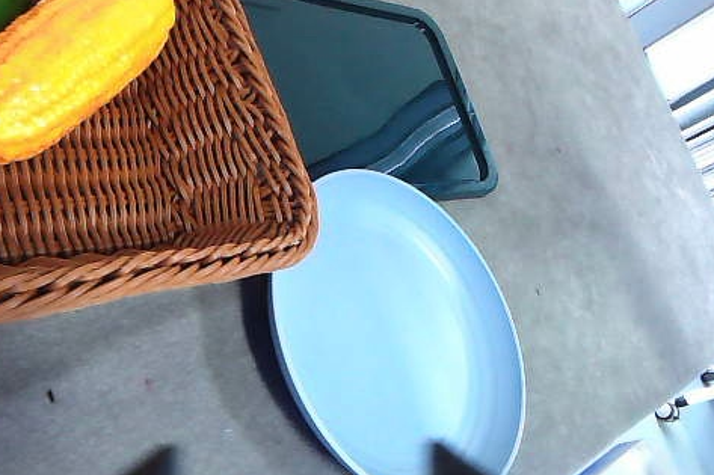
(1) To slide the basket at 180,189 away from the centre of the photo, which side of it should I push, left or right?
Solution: Right
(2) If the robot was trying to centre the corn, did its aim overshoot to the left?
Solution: No
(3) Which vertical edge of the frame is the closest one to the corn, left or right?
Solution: Left
